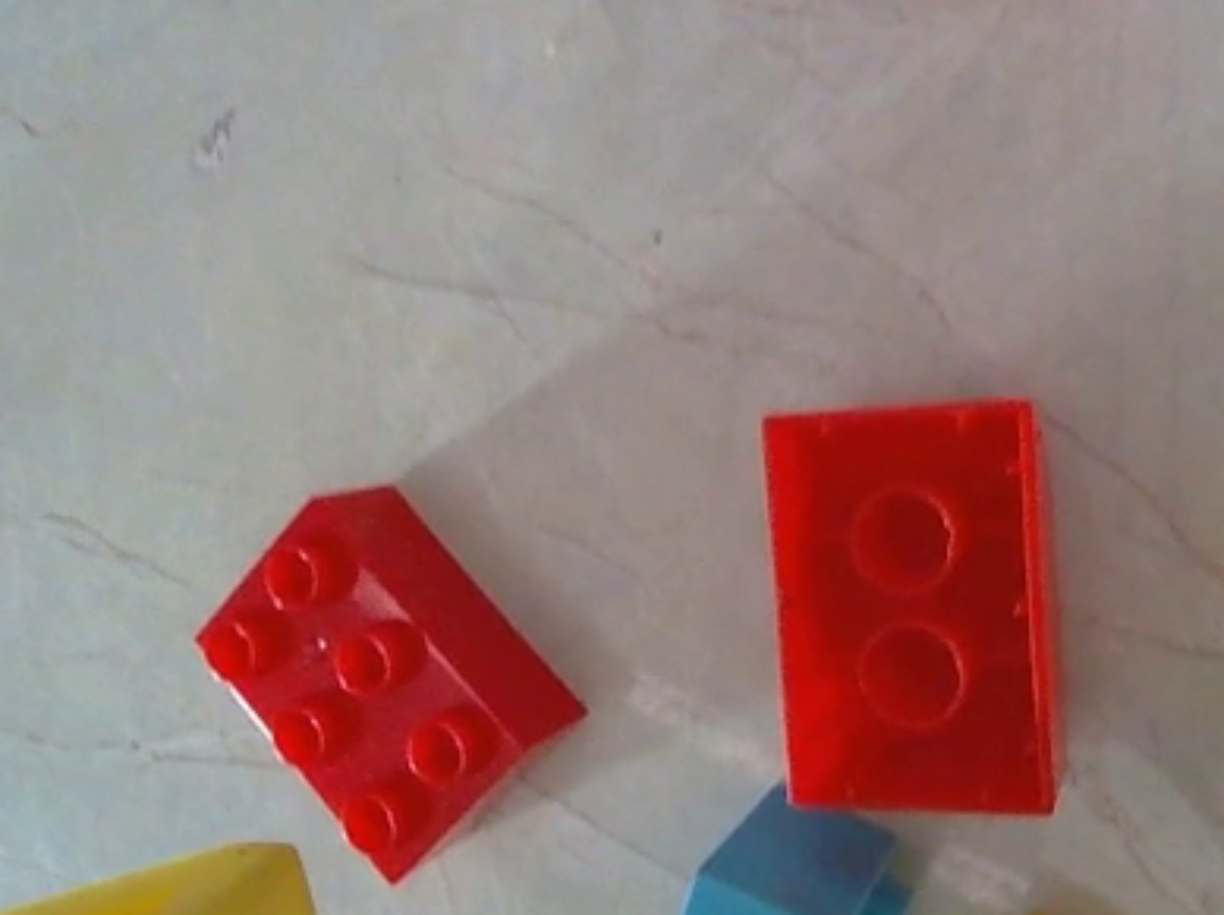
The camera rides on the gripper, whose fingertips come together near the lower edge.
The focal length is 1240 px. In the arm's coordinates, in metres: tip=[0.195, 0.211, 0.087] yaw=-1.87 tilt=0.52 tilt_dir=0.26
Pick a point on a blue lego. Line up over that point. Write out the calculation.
Blue lego: pixel (794, 907)
Where the gripper would land: (916, 725)
Offset right in the picture ≈ -0.015 m
Offset up in the picture ≈ -0.022 m
Picture right, in the arm's axes = (cos(yaw), sin(yaw)) = (cos(-1.87), sin(-1.87)) = (-0.295, -0.956)
Picture up, in the arm's axes = (-sin(yaw), cos(yaw)) = (0.956, -0.295)
Move = offset right × picture right + offset up × picture up = -0.015 × (-0.295, -0.956) + (-0.022) × (0.956, -0.295) = (-0.017, 0.021) m
Goal = tip + move = (0.195, 0.211) + (-0.017, 0.021) = (0.178, 0.232) m
Length of the move = √((-0.017)² + 0.021²) = 0.027 m
Already lined up (within 0.02 m)? 0.027 ≥ 0.02, so no
